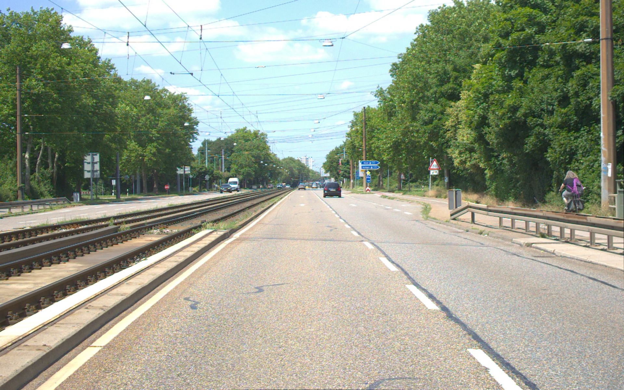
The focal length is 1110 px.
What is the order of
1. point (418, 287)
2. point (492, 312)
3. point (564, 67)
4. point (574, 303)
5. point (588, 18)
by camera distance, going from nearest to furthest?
1. point (492, 312)
2. point (574, 303)
3. point (418, 287)
4. point (588, 18)
5. point (564, 67)

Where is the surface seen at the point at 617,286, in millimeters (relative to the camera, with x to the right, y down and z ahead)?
(4254, 1315, 15377)

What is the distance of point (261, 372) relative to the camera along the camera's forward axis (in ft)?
28.1

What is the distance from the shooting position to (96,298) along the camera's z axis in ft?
40.7

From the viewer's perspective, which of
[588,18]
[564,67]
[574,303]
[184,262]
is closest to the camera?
[574,303]

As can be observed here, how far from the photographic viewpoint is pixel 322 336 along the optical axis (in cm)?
1043

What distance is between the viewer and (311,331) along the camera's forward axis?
1083 cm

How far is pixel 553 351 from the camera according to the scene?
31.9ft

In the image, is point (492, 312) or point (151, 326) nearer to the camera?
point (151, 326)

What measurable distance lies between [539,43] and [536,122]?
6781mm

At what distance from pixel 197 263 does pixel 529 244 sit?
930cm

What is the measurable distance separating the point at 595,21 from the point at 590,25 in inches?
29.0

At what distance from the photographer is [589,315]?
12097 mm

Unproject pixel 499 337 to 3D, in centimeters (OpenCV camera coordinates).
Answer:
(179, 138, 1056)

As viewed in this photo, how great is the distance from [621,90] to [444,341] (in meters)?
27.0

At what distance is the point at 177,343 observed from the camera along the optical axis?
32.7 feet

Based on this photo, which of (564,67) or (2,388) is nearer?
(2,388)

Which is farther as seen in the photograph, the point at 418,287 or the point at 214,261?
the point at 214,261

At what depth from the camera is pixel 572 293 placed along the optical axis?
568 inches

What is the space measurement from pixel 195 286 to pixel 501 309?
4.40m

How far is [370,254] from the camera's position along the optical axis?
21419 mm

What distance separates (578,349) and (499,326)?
1.59 metres

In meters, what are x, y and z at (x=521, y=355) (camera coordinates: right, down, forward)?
(1.79, 1.38, 9.41)
